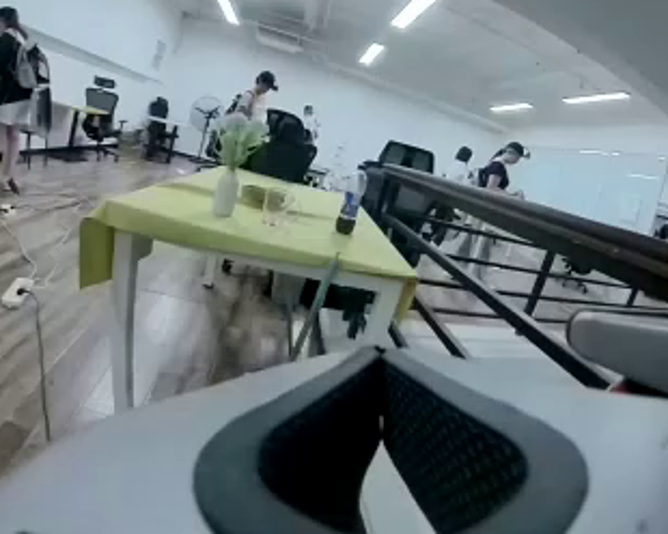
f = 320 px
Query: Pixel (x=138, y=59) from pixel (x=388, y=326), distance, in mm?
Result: Approx. 7097 millimeters.
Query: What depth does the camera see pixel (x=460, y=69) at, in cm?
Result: Approx. 577.3 centimeters.
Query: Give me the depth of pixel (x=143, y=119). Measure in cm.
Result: Approx. 641.2 centimeters.
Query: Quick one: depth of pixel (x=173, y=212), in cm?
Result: Approx. 84.8 centimeters.
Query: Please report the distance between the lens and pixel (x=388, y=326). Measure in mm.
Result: Approx. 1042 millimeters.
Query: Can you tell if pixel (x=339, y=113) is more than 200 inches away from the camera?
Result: Yes.
